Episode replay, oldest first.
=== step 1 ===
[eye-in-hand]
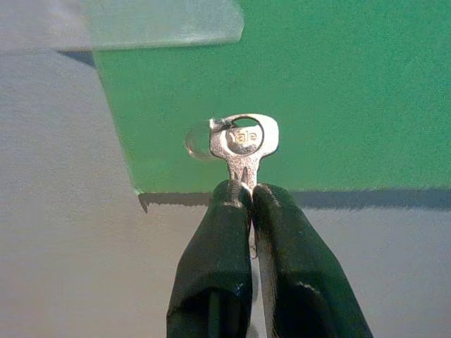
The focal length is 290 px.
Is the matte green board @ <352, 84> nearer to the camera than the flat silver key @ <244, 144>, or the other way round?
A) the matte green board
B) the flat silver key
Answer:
B)
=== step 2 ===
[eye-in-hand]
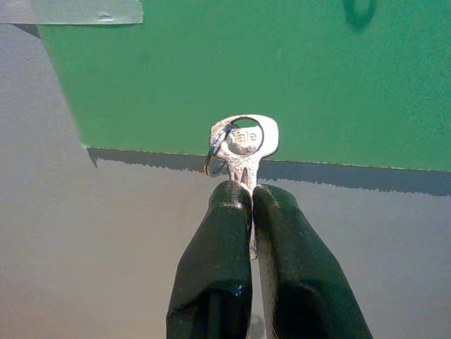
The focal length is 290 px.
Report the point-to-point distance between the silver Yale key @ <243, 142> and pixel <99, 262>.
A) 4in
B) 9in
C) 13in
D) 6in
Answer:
C)
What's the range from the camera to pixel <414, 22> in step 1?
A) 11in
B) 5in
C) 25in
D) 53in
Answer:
B)
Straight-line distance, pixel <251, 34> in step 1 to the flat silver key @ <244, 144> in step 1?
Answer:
2in
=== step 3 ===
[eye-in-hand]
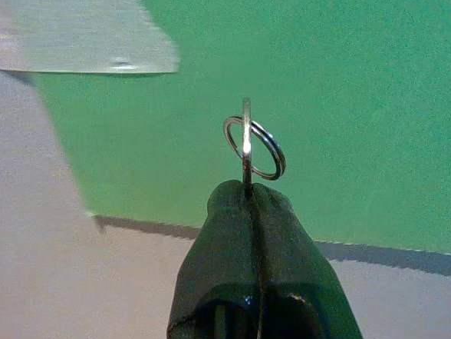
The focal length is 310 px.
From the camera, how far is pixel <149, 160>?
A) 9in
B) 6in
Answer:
B)
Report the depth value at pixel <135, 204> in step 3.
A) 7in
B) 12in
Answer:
A)
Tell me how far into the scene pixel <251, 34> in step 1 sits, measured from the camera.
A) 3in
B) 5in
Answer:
B)
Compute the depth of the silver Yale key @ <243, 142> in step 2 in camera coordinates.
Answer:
5in
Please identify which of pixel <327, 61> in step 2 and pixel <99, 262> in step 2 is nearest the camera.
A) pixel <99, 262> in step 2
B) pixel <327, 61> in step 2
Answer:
B)
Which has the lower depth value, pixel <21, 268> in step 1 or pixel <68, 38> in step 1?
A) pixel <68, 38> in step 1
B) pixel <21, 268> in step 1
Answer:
A)
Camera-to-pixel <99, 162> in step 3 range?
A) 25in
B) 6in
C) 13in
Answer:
B)
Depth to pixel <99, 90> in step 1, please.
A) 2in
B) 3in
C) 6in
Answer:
C)
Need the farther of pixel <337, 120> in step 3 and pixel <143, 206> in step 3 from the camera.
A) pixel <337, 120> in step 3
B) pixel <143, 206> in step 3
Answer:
B)
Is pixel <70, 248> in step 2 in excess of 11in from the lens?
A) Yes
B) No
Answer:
A)
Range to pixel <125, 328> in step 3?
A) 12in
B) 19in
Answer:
A)
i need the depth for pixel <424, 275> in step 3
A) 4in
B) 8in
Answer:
B)
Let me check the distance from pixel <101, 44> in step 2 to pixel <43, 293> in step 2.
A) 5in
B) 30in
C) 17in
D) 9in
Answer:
C)
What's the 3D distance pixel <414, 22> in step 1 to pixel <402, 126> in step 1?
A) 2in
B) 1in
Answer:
A)
